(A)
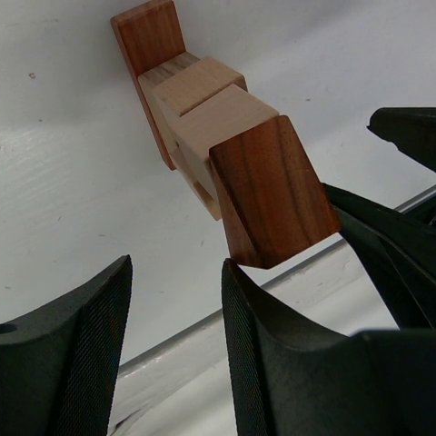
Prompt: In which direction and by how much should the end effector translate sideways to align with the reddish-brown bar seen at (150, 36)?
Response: 0.5 inches left.

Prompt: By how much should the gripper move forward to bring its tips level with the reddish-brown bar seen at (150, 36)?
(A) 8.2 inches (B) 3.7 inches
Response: B

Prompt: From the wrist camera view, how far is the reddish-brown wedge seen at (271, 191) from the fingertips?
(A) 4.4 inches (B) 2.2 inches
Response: B

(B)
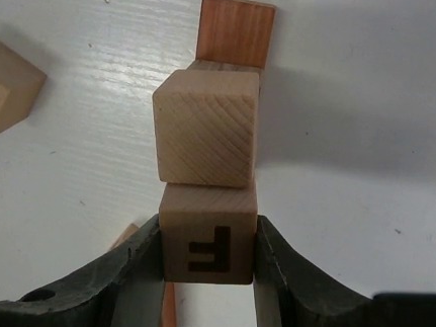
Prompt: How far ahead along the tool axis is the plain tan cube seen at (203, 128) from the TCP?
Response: 0.2 inches.

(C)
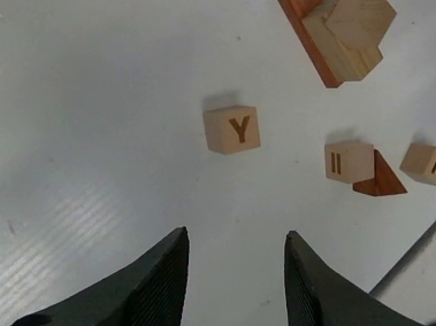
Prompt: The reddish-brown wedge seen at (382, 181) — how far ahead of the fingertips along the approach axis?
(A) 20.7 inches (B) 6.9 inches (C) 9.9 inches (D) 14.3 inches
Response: B

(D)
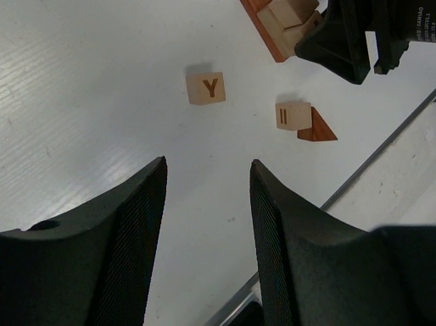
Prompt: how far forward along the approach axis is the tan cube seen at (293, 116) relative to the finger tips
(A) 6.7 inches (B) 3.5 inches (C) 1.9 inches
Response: A

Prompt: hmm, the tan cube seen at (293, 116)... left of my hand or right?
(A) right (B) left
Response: A

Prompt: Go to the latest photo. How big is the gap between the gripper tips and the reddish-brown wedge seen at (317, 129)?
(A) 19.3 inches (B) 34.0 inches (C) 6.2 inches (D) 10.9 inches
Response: D

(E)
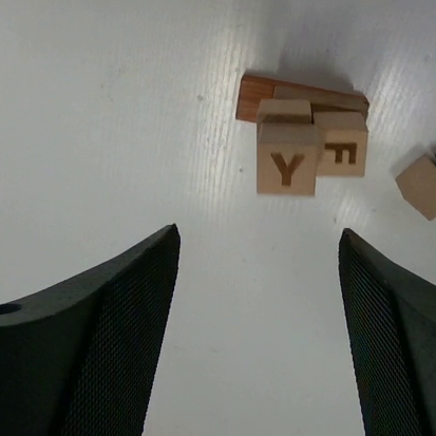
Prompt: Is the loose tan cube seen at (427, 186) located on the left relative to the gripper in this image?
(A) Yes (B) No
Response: B

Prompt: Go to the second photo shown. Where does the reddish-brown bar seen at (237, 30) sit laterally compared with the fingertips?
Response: 0.4 inches right.

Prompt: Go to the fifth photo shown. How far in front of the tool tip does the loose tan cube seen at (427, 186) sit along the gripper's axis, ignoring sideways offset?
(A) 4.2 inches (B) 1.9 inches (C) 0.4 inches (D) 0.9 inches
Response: A

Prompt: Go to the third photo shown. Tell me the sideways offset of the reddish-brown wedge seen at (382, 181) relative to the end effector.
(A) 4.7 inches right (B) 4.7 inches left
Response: A

